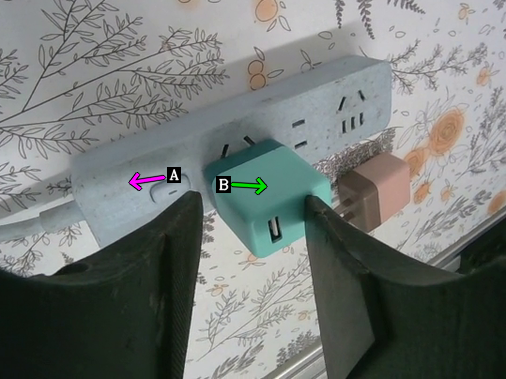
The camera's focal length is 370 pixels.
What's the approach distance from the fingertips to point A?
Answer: approximately 1.0 centimeters
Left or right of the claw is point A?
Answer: left
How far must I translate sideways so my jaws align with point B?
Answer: right: 0.5 centimeters
